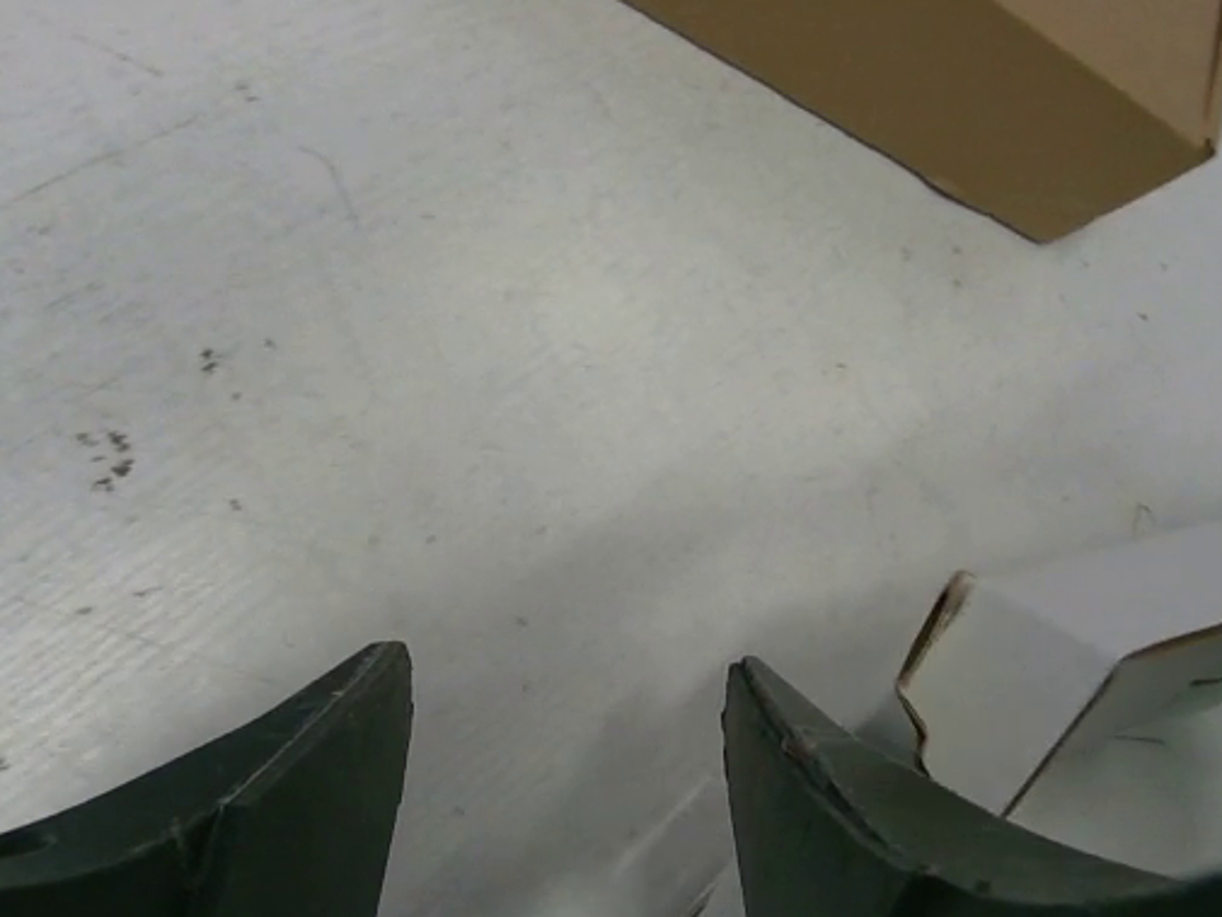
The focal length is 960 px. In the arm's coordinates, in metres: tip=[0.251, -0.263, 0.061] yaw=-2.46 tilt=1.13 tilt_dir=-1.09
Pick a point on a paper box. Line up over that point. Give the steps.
Paper box: at (1150, 700)
Spot straight below the gripper: (482, 693)
Offset right in the picture ≈ 0.179 m
Offset up in the picture ≈ 0.004 m
Picture right, in the arm's axes = (cos(yaw), sin(yaw)) = (cos(-2.46), sin(-2.46)) = (-0.777, -0.630)
Picture up, in the arm's axes = (-sin(yaw), cos(yaw)) = (0.630, -0.777)
Move = offset right × picture right + offset up × picture up = 0.179 × (-0.777, -0.630) + 0.004 × (0.630, -0.777) = (-0.137, -0.116) m
New position = tip + move = (0.251, -0.263) + (-0.137, -0.116) = (0.114, -0.379) m
Length of the move = √((-0.137)² + (-0.116)²) = 0.180 m
Lined up before the move (within 0.02 m)? 0.180 ≥ 0.02, so no
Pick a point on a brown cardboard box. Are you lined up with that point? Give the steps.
Brown cardboard box: at (1044, 95)
Spot straight below the gripper: (482, 693)
Offset right in the picture ≈ 0.118 m
Offset up in the picture ≈ 0.141 m
Picture right, in the arm's axes = (cos(yaw), sin(yaw)) = (cos(-2.46), sin(-2.46)) = (-0.777, -0.630)
Picture up, in the arm's axes = (-sin(yaw), cos(yaw)) = (0.630, -0.777)
Move = offset right × picture right + offset up × picture up = 0.118 × (-0.777, -0.630) + 0.141 × (0.630, -0.777) = (-0.003, -0.184) m
New position = tip + move = (0.251, -0.263) + (-0.003, -0.184) = (0.248, -0.447) m
Length of the move = √((-0.003)² + (-0.184)²) = 0.184 m
Lined up (within 0.02 m)? 0.184 ≥ 0.02, so no
